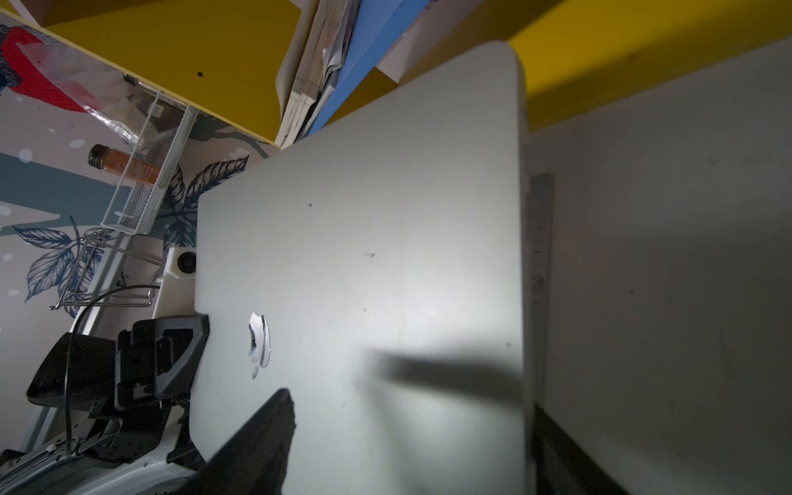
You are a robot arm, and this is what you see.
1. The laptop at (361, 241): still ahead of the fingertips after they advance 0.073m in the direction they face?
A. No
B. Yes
A. No
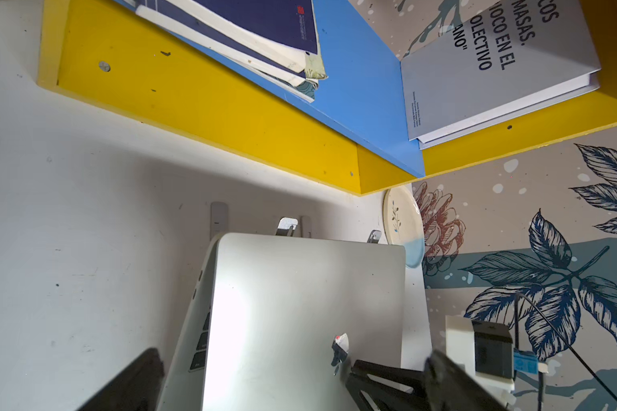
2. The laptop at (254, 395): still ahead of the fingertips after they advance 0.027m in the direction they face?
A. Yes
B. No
A. Yes
